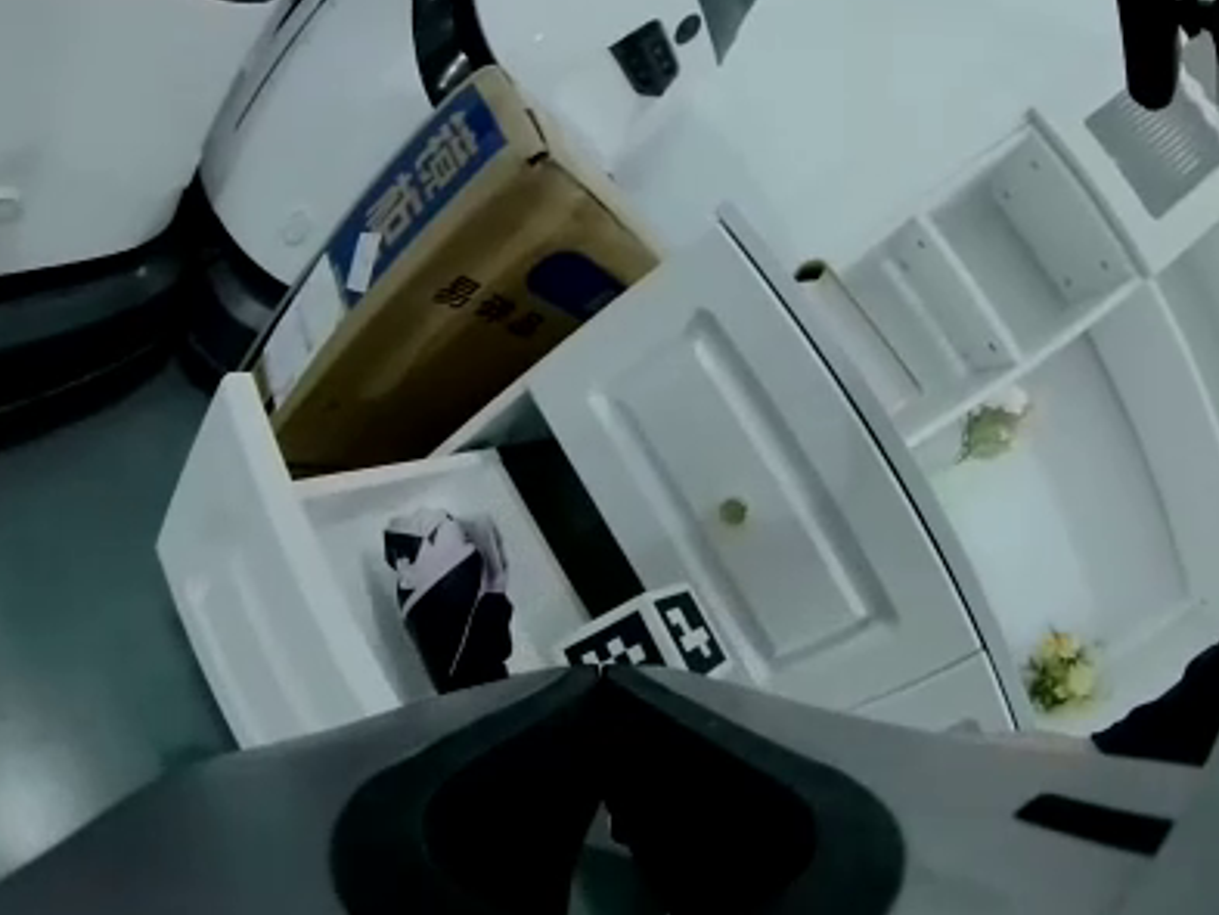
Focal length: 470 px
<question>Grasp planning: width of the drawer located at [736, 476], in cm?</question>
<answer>22.1 centimeters, roughly.</answer>
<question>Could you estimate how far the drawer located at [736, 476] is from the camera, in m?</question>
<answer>0.363 meters or so.</answer>
